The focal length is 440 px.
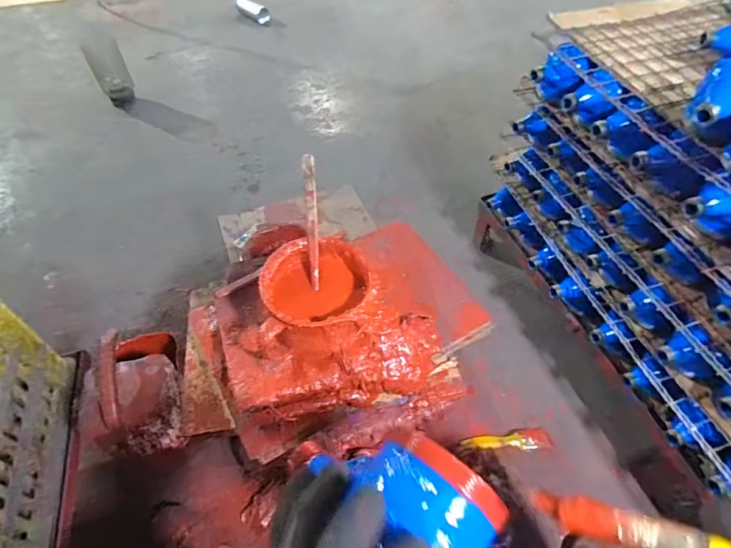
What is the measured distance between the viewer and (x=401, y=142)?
1.539 metres

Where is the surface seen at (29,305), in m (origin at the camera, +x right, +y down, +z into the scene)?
(-0.969, 0.092, 1.281)

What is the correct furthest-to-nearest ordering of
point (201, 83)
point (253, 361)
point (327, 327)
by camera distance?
1. point (201, 83)
2. point (253, 361)
3. point (327, 327)

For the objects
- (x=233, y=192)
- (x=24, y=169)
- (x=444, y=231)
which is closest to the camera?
(x=444, y=231)

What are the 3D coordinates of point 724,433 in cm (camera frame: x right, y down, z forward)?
(53.3, 23.6, 65.9)

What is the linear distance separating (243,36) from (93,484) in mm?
2190

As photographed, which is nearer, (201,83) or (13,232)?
(13,232)

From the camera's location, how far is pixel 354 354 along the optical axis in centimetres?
57.5

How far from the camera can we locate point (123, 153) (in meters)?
1.670

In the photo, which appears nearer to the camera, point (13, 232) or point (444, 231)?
point (444, 231)

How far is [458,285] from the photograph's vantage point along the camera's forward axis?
75.1 cm

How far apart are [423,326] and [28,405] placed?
2.219 ft

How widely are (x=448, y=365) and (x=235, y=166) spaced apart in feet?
3.808

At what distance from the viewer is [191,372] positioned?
0.695 metres

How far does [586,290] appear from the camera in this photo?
82.8 centimetres

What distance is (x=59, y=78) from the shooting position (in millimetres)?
1901

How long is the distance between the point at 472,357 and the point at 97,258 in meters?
1.133

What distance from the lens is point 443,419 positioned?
879mm

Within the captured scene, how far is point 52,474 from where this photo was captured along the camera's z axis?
77.8 centimetres

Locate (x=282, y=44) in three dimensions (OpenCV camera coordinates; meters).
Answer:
(-0.402, -1.120, 2.162)

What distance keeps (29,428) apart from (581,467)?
3.227 ft

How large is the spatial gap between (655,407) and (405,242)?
523 mm

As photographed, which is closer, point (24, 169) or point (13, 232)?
point (13, 232)
